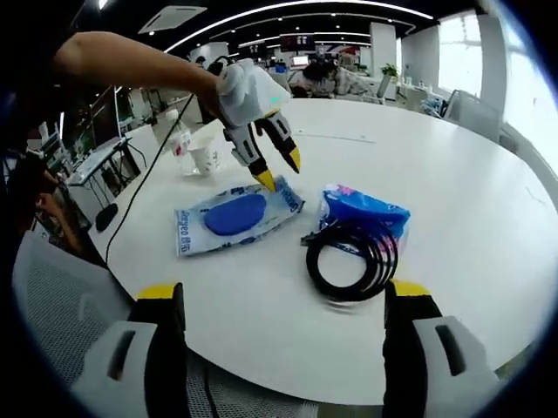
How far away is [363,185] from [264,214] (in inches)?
7.71

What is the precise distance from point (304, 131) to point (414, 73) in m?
4.900

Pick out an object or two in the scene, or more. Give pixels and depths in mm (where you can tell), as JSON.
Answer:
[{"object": "paper cup", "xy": [204, 158], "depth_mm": 387}, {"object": "tissue pack", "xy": [362, 207], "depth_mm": 242}, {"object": "wipes pack", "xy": [231, 217], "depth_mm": 293}, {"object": "mesh chair", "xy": [61, 305]}, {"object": "small bottle", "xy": [179, 139], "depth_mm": 373}, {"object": "cable", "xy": [353, 260]}]

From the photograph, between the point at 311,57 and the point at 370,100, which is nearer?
the point at 370,100

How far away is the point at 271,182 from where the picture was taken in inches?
11.41

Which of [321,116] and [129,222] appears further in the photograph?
[321,116]

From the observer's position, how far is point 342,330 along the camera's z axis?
15.7cm

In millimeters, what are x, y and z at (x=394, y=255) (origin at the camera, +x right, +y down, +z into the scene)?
(148, 67, 204)

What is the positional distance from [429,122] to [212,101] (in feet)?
3.246

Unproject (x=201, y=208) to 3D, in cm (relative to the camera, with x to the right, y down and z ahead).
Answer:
(-15.0, 0.7, 32.0)

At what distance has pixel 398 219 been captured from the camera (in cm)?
21.3

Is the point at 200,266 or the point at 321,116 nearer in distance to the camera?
the point at 200,266

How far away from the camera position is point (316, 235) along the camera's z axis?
249 mm

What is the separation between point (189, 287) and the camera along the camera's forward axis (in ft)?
0.700

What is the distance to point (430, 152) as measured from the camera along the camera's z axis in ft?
1.349

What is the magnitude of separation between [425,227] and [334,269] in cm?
17.6

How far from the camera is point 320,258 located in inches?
9.13

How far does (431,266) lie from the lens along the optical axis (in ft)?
0.608
